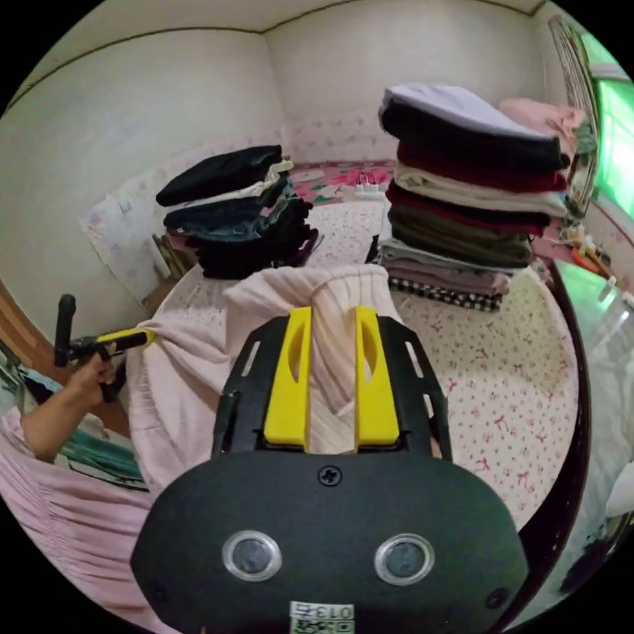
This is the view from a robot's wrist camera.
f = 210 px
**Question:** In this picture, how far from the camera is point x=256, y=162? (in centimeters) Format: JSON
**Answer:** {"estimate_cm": 45.3}

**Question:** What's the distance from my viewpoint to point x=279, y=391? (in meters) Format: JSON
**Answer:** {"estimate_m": 0.074}

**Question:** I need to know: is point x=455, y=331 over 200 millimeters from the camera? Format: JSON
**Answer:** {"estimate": true}

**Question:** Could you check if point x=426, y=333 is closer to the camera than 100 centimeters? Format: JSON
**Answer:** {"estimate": true}

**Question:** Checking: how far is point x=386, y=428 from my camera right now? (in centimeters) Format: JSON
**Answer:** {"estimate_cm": 6.1}

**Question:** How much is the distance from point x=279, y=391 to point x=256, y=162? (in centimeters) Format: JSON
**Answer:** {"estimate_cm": 58.6}

